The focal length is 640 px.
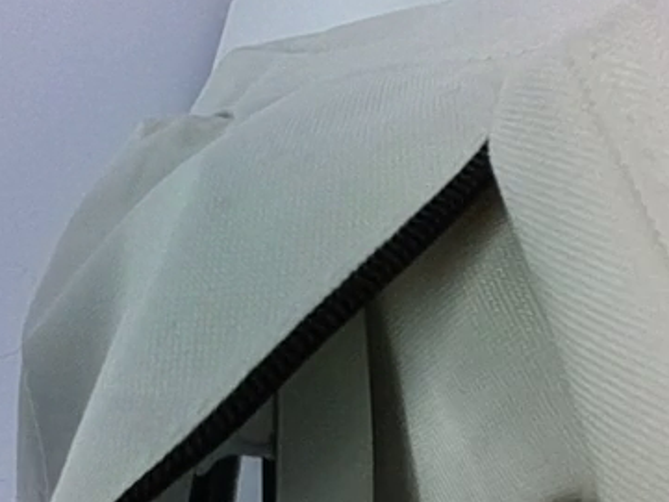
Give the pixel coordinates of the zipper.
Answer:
(334, 315)

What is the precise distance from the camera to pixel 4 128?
466 millimetres

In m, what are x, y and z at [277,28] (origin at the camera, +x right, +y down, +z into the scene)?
(-0.044, -0.177, 0.487)

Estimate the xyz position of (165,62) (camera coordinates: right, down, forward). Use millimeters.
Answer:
(-152, -175, 555)

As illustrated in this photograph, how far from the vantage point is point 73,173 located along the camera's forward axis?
50.1cm

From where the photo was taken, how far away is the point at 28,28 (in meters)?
0.478

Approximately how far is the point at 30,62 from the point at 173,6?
14.9 centimetres

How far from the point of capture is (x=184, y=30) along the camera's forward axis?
0.568 m

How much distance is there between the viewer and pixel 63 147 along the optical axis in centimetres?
49.6

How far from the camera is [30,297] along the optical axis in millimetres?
473

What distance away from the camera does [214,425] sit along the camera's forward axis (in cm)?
8.2

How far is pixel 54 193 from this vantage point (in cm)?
49.0

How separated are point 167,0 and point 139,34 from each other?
47 mm

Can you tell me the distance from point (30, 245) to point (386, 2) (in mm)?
329
